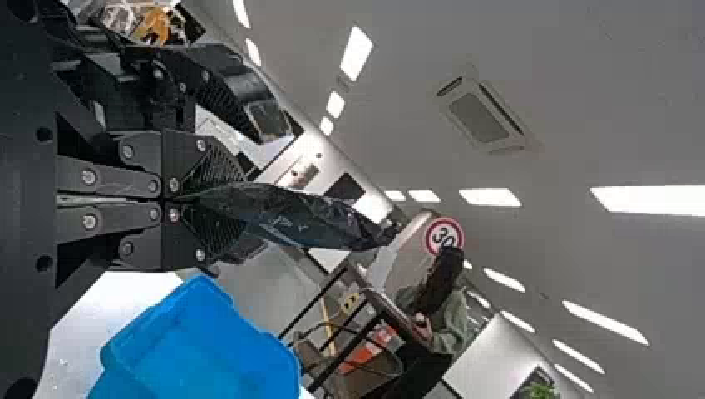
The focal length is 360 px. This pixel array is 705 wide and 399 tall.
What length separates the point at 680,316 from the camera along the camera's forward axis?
3.413 metres

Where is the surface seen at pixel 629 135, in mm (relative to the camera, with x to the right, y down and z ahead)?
(1705, -393, 2250)

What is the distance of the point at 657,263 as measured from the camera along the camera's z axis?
10.026 ft

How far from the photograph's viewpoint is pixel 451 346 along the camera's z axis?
196.2cm

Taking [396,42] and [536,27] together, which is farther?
[396,42]

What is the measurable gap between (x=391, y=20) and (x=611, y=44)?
1.842 m

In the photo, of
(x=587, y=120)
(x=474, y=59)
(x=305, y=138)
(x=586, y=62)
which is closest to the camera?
(x=586, y=62)

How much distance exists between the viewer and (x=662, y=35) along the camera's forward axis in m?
1.716

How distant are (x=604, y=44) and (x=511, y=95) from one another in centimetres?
86.4

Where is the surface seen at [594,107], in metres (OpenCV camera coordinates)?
(1.513, -0.581, 2.294)

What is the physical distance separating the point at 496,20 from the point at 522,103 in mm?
701

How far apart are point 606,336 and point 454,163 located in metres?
3.424

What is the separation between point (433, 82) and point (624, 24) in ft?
5.908

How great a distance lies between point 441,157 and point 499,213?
103.5cm

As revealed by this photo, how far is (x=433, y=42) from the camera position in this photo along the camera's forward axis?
301.8 centimetres

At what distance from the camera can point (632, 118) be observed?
214.5cm

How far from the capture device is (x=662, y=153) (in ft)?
7.121

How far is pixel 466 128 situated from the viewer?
3.678 m

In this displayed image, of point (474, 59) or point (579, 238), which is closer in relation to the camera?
point (474, 59)

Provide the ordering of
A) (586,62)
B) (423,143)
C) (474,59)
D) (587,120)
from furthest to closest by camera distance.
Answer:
1. (423,143)
2. (474,59)
3. (587,120)
4. (586,62)

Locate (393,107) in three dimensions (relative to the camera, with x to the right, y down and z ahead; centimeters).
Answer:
(44.2, -114.3, 454.9)

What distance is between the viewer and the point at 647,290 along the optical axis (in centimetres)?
347.2

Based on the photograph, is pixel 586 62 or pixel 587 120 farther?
pixel 587 120
